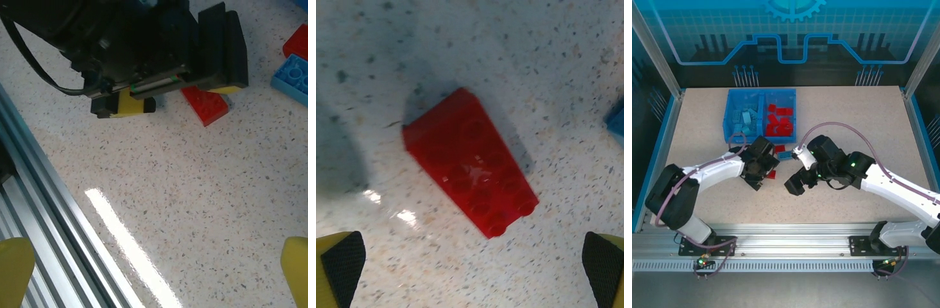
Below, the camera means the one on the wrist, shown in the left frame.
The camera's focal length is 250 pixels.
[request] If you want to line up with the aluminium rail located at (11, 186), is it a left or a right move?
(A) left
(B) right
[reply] (A) left
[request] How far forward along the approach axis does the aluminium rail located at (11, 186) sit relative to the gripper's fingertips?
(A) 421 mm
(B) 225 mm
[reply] (B) 225 mm
